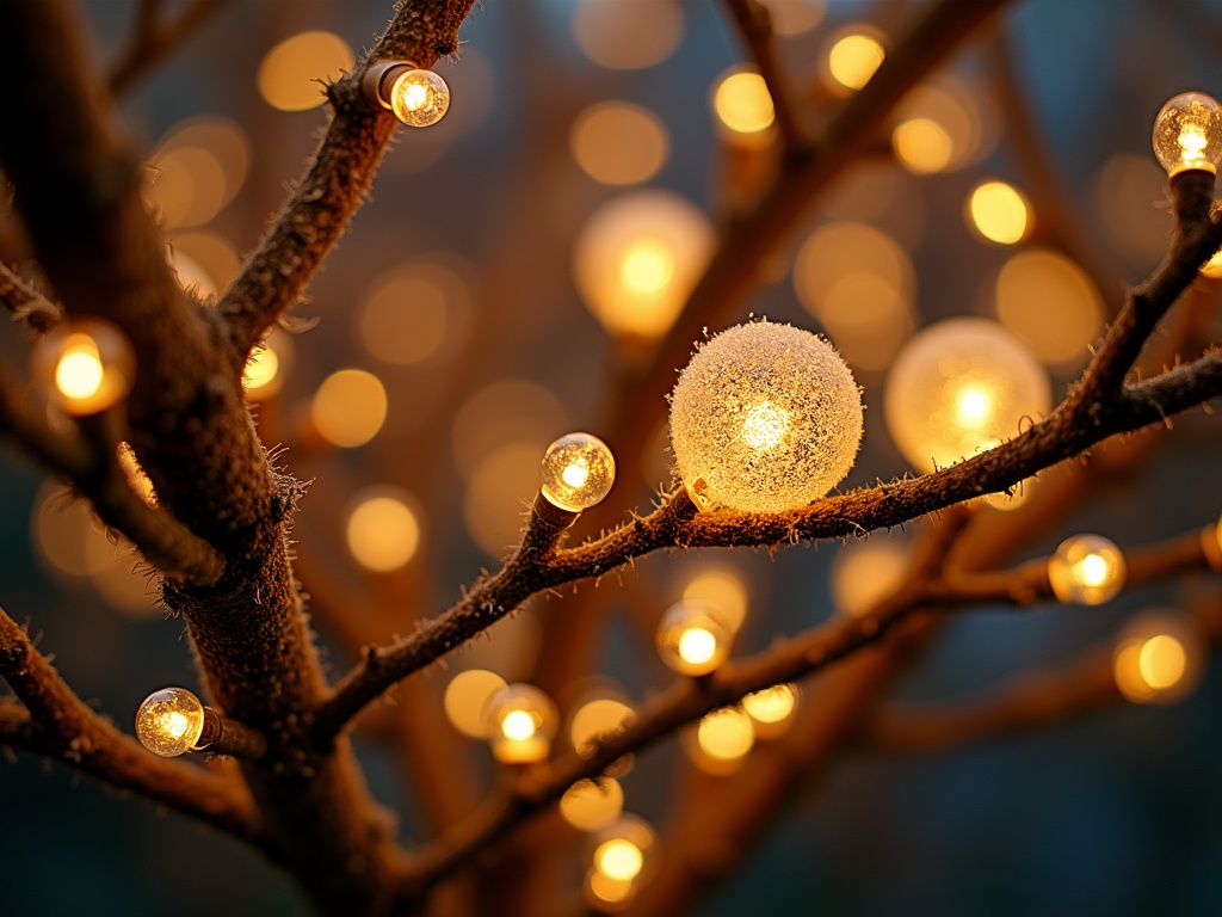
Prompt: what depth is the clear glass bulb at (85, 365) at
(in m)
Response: Close to 0.24 m.

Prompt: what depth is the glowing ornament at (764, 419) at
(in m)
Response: Close to 0.30 m.

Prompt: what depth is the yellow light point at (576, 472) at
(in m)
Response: Close to 0.31 m.

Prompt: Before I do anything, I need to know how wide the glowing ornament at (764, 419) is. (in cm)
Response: Around 4 cm, I'd say.

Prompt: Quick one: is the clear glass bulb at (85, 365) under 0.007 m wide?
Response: no

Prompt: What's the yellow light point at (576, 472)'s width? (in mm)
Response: About 16 mm across.

